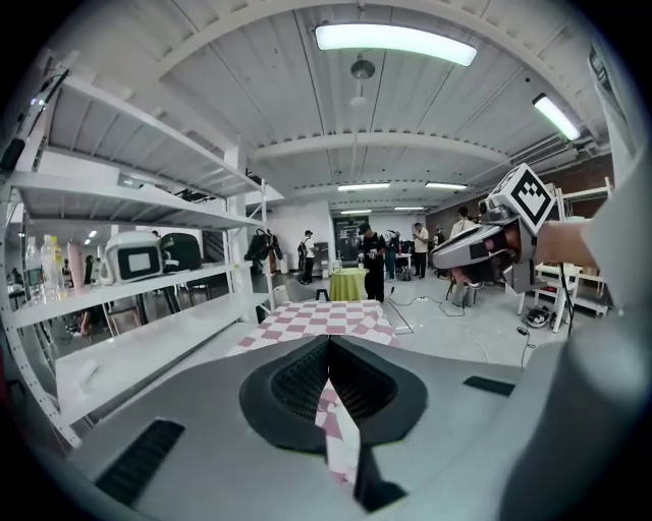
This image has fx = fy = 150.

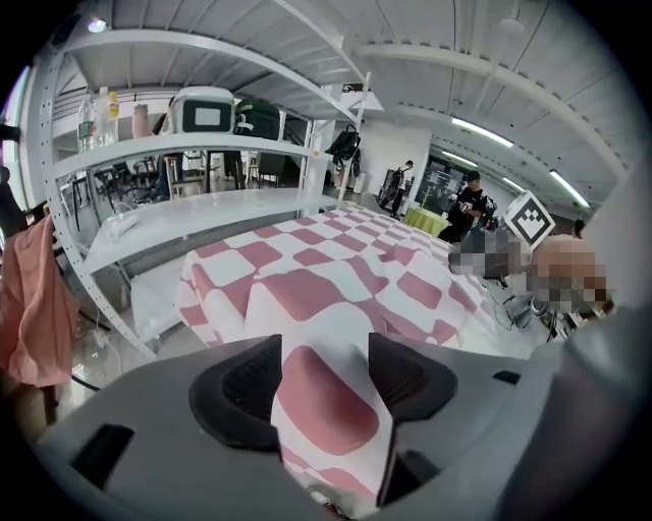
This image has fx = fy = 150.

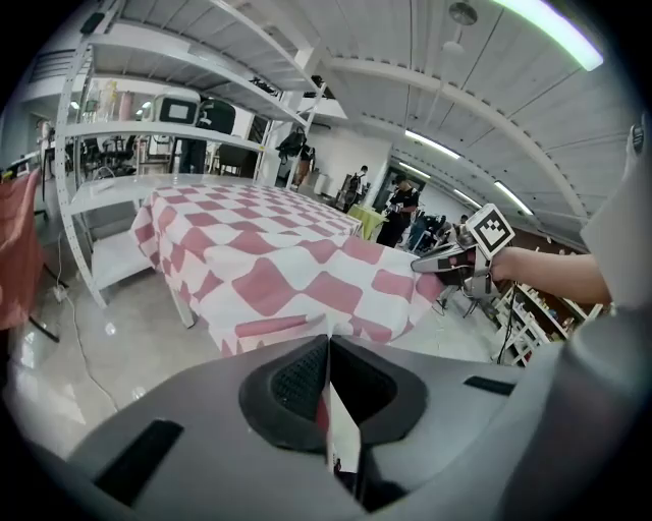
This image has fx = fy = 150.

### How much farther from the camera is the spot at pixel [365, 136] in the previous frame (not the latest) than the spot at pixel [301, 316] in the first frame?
3.23 metres

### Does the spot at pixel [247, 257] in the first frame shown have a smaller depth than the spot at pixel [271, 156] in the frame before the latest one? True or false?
true

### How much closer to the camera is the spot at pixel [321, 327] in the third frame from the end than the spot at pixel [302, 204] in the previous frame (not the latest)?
0.57 metres

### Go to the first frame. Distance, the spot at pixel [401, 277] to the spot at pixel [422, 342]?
3.14 metres

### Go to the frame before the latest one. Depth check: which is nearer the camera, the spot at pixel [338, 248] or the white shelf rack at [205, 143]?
the spot at pixel [338, 248]

